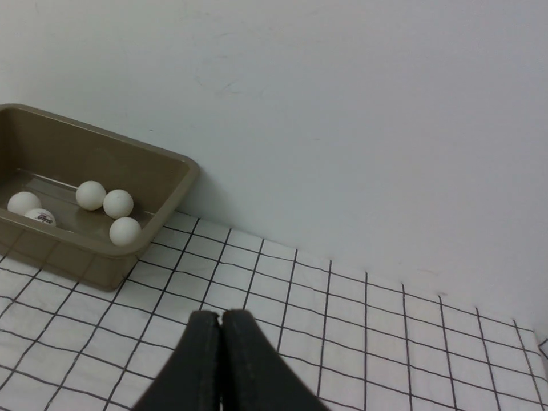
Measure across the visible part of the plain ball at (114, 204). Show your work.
True size ~ 3.9 cm
Edge pixels: (103, 207), (132, 200)
Size in the image = sqrt((132 - 103)**2 + (207 - 200)**2) = 30 px
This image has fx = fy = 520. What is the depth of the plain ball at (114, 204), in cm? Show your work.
Distance = focal length * true size / size in the image = 520 * 3.9 / 30 = 67.6 cm
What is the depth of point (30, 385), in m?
0.485
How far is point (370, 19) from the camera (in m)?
0.539
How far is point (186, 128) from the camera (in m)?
0.680
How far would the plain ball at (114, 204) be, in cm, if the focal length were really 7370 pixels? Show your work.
Distance = focal length * true size / size in the image = 7370 * 3.9 / 30 = 958.1 cm
